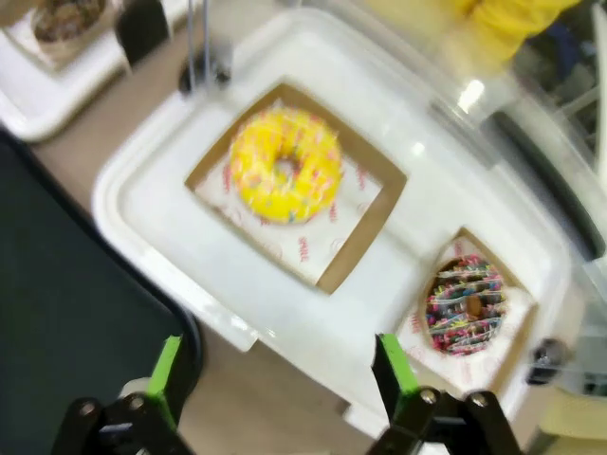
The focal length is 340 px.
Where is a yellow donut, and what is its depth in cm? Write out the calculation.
Position in the image: (277, 133)
Endpoints: (230, 165), (340, 165)
Span in pixels = 340 - 230 = 110 px
Actual span ≈ 8.7 cm
Depth = focal length × actual span / span in pixels = 340 × 8.7 / 110 = 26.9 cm
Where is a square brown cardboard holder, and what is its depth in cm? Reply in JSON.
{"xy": [357, 149], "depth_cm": 29.7}
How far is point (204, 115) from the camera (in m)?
0.289
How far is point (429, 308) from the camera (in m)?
0.277
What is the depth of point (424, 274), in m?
0.311
